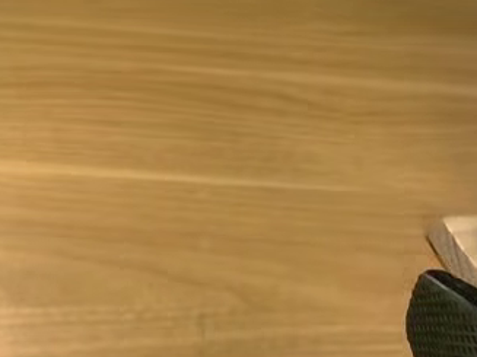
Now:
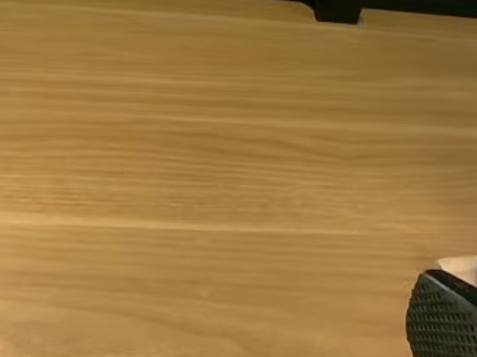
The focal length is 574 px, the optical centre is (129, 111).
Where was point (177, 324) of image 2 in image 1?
[176, 276]
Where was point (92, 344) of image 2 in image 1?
[90, 295]
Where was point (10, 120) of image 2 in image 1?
[9, 66]
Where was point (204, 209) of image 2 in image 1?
[207, 161]
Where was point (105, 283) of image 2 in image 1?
[104, 234]
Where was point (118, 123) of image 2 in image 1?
[120, 72]
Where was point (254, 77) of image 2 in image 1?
[260, 29]
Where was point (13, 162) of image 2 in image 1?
[12, 109]
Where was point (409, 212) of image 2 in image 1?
[413, 169]
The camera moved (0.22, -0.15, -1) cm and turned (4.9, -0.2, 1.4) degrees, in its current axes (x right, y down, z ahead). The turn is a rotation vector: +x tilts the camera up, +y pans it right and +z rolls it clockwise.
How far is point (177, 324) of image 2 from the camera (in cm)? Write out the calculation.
In image 1: (176, 276)
Lens distortion: small
With the camera's turn undone = (176, 276) rotated by (-4.9, 0.2, -1.4) degrees = (184, 329)
Disparity in x = 184 − 177 = 7 px, too small to triangulate
Estimated depth ≈ 26.6 cm
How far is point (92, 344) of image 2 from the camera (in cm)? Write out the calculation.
In image 1: (90, 295)
Lens distortion: small
With the camera's turn undone = (90, 295) rotated by (-4.9, 0.2, -1.4) degrees = (96, 352)
Disparity in y = 352 − 344 = 8 px, too small to triangulate
Estimated depth ≈ 25.2 cm
